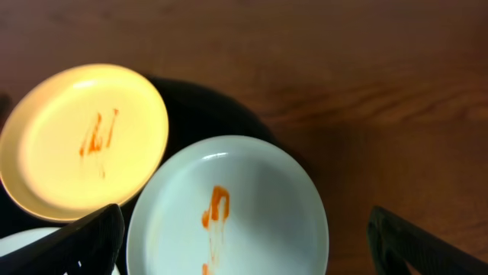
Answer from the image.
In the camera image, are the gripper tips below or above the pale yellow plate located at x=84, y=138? below
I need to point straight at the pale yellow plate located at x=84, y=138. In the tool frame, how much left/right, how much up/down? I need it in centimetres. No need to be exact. left: 19 centimetres, down: 5 centimetres
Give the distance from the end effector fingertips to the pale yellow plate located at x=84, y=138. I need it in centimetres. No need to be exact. 27 centimetres
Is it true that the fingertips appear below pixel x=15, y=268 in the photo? no
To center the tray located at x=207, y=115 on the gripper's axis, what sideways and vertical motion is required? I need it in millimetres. left: 45 millimetres, down: 35 millimetres
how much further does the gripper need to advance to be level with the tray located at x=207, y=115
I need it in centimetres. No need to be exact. 22 centimetres
